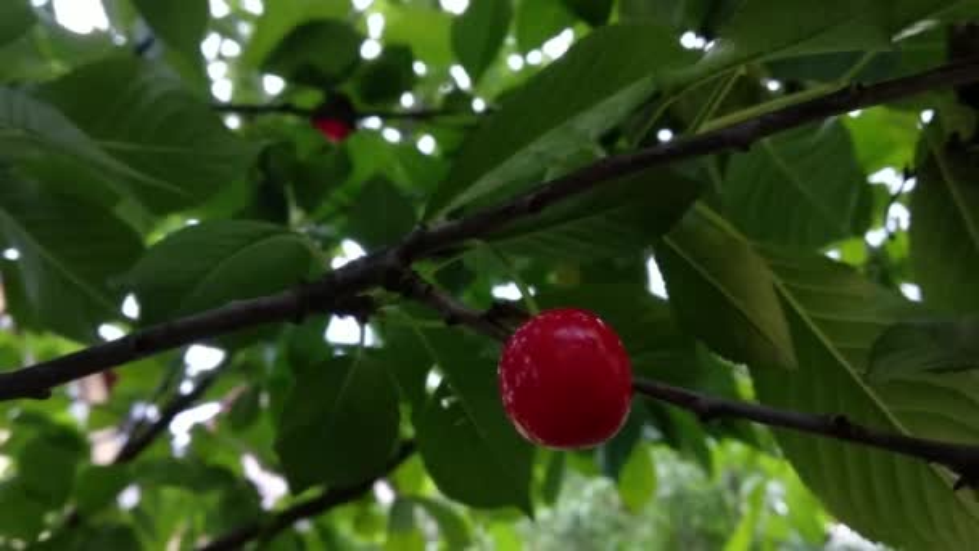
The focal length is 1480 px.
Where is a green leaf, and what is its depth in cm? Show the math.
Pixel: (561, 121)
Opposite edges: (425, 215), (667, 31)
Size in pixels = √((667 − 425)² + (215 − 31)²) = 304 px
Physical size ≈ 5.4 cm
Depth = focal length × physical size / size in pixels = 1480 × 5.4 / 304 = 26.3 cm
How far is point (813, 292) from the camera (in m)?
0.324
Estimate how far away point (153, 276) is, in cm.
31.7
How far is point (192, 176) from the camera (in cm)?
35.4
